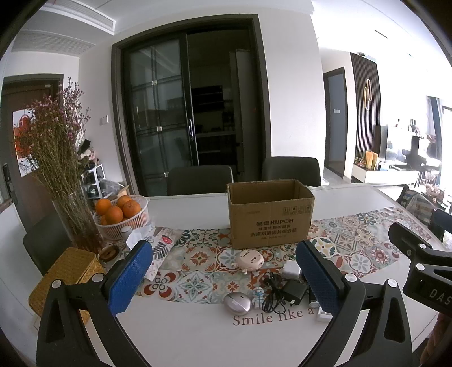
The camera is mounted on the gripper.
Input: Determine the distance from the open brown cardboard box at (269, 213) to the small figurine at (258, 294). I need it in cm. Answer in a sentence.
Output: The small figurine lies at a distance from the open brown cardboard box of about 20.2 centimeters.
Input: Could you estimate how far the silver oval case is from the camera, in cm? Answer in a sentence.
Output: The depth at the silver oval case is 29.6 centimeters.
Input: Hey, how wide's the round pink gadget, in cm? Answer in a sentence.
Output: The round pink gadget has a width of 7.0 centimeters.
Input: how far apart the table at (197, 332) and the silver oval case at (237, 303)
I need it in cm. Answer in a sentence.
Output: A string stretched from the table to the silver oval case would measure 10.4 centimeters.
Input: which of the open brown cardboard box and the small figurine does the camera see from farther away
Answer in a sentence.
Output: Depth comparison of the open brown cardboard box and the small figurine: the farther is the open brown cardboard box.
